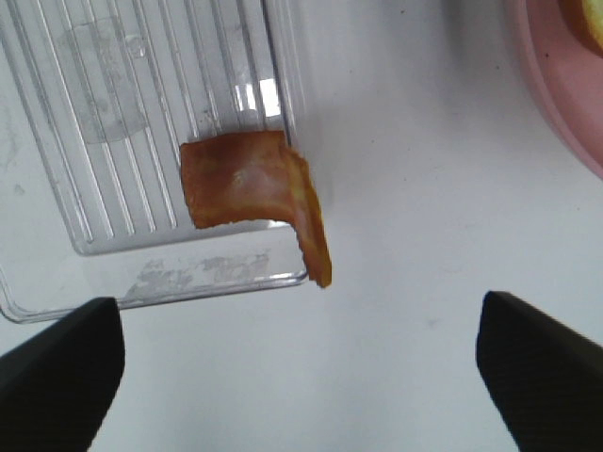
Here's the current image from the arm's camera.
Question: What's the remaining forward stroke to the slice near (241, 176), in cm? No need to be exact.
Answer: 11cm.

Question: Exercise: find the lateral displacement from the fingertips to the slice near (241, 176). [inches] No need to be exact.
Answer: Left by 1in.

